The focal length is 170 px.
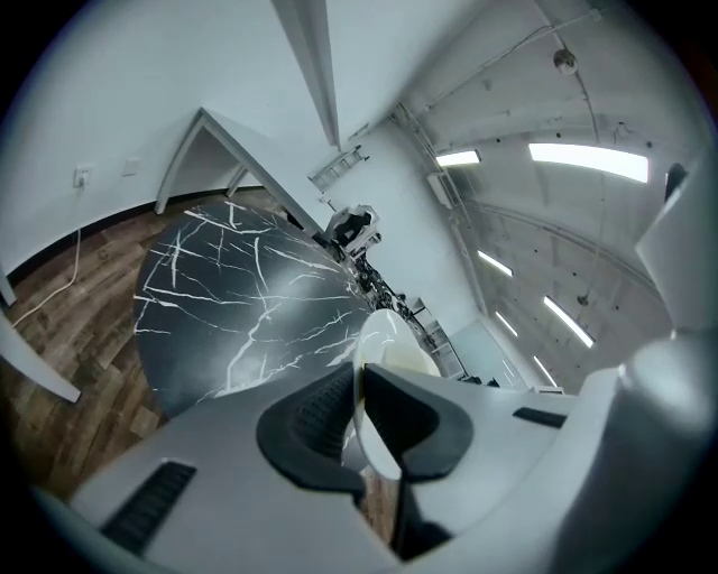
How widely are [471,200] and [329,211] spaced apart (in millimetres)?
4234

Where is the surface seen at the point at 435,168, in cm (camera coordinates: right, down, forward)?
(205.7, -308.2, 372.3)

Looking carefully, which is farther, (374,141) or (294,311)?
(374,141)

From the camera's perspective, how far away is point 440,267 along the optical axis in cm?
530.9

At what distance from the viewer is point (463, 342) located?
5671 mm

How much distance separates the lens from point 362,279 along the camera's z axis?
145.55 inches

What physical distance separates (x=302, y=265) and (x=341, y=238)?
247.9 cm

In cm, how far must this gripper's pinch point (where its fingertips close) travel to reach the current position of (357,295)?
68.6

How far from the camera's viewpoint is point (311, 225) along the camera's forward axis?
82.8 centimetres

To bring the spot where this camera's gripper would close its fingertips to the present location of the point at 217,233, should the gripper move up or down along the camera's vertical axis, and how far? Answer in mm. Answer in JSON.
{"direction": "up", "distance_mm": 165}

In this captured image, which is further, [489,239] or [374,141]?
[489,239]

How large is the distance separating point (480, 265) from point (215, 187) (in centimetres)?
655.5

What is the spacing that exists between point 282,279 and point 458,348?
7037 mm

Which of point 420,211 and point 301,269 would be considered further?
point 420,211

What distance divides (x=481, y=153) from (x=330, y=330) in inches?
152.37

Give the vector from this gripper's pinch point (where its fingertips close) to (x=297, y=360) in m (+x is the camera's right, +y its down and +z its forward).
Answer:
(-0.124, 0.093, 0.193)

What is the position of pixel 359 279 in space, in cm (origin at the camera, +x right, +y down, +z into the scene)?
(3.5, -11.6, 363.4)

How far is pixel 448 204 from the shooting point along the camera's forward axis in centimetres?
392.3

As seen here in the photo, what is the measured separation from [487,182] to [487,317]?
5.22 meters

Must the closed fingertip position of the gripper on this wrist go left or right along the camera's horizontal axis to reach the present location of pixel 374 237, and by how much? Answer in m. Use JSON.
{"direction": "right", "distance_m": 0.361}

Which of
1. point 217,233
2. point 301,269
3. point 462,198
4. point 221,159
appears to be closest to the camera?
point 217,233

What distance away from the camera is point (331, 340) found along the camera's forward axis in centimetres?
43.0

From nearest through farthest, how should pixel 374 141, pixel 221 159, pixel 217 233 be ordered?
pixel 217 233 < pixel 221 159 < pixel 374 141

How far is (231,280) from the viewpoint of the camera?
0.28m

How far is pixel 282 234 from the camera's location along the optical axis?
0.54m

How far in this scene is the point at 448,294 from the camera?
5915 mm

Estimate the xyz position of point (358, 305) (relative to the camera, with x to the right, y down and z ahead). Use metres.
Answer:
(0.002, 0.089, 0.728)
